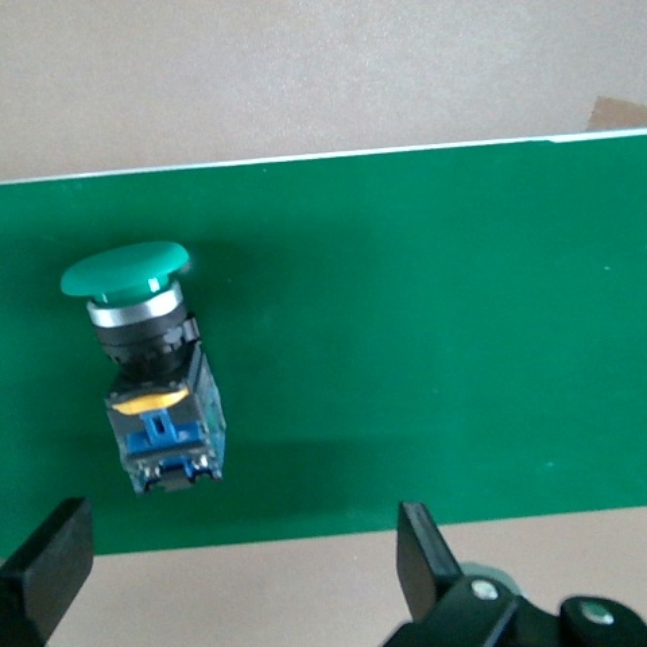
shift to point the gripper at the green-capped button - Left: 4 cm; up: 7 cm.
